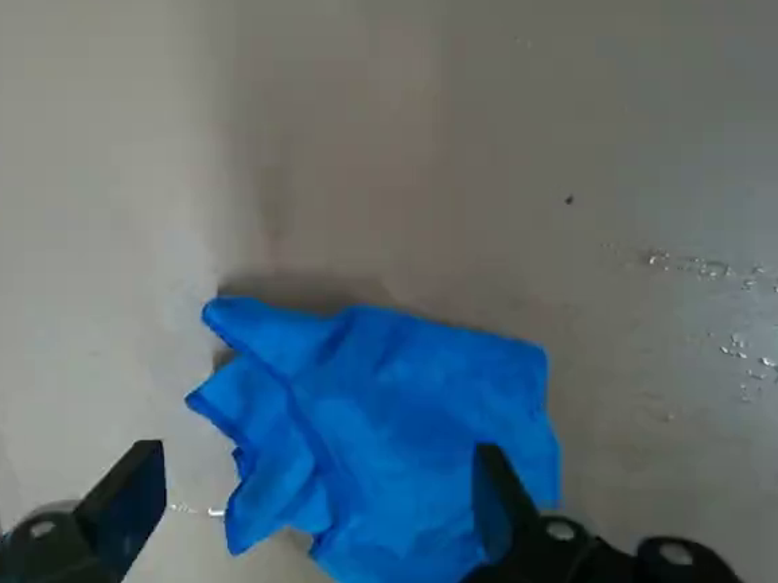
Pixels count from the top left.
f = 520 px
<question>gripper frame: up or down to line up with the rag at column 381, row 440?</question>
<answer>Down.</answer>
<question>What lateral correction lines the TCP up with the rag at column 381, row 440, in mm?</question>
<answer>Right by 20 mm.</answer>
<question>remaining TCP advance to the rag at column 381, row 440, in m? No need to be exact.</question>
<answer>0.05 m.</answer>
